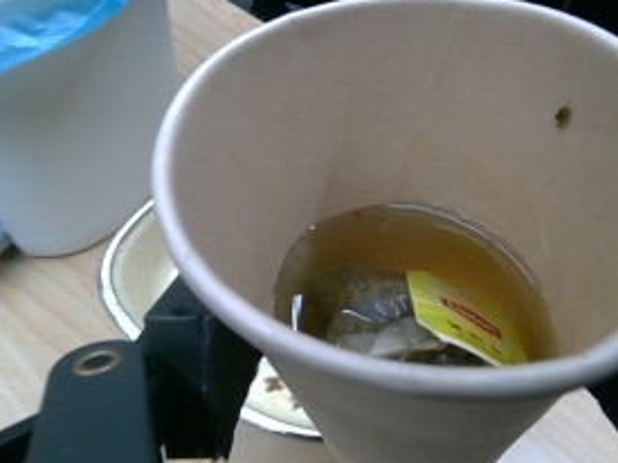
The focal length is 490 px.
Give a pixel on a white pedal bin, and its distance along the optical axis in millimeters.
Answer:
[25,122], 277 millimeters

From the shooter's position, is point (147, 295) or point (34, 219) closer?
point (147, 295)

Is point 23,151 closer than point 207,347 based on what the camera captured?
No

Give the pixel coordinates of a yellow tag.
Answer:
[466, 318]

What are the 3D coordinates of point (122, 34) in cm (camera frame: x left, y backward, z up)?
(10.9, -29.9, 11.6)

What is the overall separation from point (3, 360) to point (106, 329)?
0.188 ft

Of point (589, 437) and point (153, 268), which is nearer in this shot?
point (153, 268)

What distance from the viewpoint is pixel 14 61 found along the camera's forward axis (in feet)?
0.728

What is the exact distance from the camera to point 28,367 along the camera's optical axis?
0.312 meters

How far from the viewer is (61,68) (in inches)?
10.72

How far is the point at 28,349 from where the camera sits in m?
0.319

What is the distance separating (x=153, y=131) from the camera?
36.8cm

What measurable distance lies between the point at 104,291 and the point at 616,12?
2.207 metres

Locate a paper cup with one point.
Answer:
(441, 223)

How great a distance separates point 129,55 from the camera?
0.313m

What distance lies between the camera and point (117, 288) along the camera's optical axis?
19.8 cm

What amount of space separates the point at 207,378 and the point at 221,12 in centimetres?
63.1

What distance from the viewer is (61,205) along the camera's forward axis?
1.083 feet

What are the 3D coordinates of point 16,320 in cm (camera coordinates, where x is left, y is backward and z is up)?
(18.3, -33.2, -5.6)
